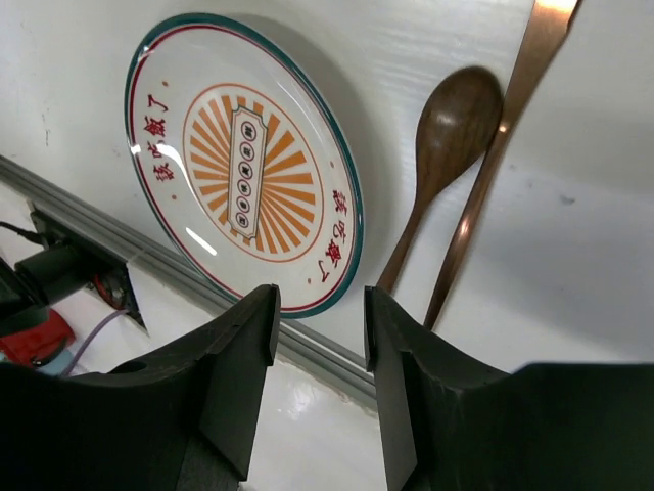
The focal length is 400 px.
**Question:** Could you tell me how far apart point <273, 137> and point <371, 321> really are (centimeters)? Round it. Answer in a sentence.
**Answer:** The direct distance between point <273, 137> and point <371, 321> works out to 15 cm.

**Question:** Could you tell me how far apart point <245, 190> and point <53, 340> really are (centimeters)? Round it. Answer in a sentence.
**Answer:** The direct distance between point <245, 190> and point <53, 340> works out to 62 cm.

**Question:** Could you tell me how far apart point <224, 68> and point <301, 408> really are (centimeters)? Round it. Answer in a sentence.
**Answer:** The direct distance between point <224, 68> and point <301, 408> works out to 29 cm.

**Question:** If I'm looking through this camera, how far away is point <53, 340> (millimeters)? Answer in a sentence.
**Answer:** The distance between the lens and point <53, 340> is 679 mm.

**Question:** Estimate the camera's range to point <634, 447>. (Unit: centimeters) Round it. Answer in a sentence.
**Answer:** Relative to the camera, point <634, 447> sits at a depth of 3 cm.

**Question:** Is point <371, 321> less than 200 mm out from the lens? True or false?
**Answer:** true

